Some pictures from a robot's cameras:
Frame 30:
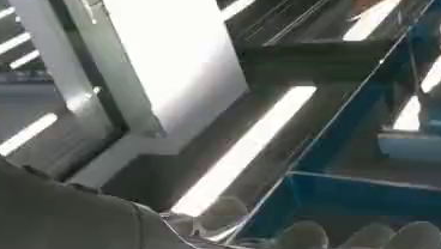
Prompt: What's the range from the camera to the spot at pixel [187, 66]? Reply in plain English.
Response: The camera is 3.59 metres from the spot at pixel [187, 66].

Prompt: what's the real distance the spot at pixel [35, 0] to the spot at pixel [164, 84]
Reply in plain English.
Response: About 0.99 metres apart.

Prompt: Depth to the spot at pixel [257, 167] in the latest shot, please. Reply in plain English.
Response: About 2.81 metres.

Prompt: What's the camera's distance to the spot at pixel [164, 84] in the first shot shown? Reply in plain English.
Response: Maybe 3.45 metres.

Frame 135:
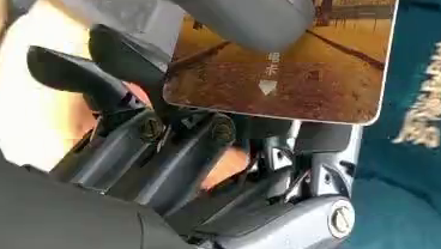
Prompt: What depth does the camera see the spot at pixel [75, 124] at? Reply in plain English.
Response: Maybe 0.48 metres.

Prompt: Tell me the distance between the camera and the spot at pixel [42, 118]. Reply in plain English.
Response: It's about 0.45 metres away.

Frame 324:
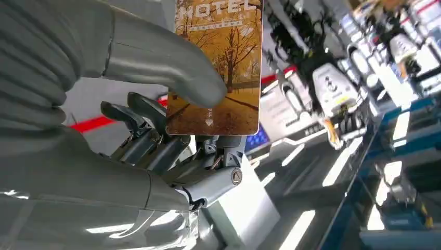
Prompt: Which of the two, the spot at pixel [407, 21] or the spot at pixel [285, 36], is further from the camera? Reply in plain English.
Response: The spot at pixel [407, 21], I'd say.

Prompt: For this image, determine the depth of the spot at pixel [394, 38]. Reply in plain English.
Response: I'd say 3.00 metres.

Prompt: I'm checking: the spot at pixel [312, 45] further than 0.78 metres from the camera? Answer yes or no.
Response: yes

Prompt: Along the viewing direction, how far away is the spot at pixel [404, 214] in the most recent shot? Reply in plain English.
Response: Somewhere near 1.60 metres.

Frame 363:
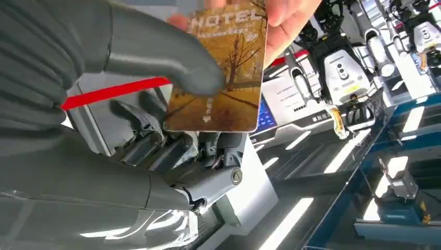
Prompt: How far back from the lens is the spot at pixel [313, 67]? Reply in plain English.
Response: It's roughly 1.80 metres from the lens.

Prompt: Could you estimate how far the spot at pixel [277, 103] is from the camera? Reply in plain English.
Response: Estimated at 6.50 metres.

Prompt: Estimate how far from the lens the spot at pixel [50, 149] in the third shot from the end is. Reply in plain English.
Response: Close to 0.46 metres.

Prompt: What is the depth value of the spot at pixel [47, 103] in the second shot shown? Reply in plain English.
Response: Close to 0.45 metres.

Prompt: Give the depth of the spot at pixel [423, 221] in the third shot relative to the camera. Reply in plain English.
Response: 1.56 metres, roughly.

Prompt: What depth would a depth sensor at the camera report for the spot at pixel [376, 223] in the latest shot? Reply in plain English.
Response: 1.80 metres, roughly.

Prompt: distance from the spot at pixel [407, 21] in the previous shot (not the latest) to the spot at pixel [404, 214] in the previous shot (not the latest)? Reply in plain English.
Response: 2.77 metres or so.

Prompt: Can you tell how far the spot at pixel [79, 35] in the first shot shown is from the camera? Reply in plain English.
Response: Close to 3.54 metres.

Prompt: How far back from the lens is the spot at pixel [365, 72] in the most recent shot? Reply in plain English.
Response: That's 1.63 metres.

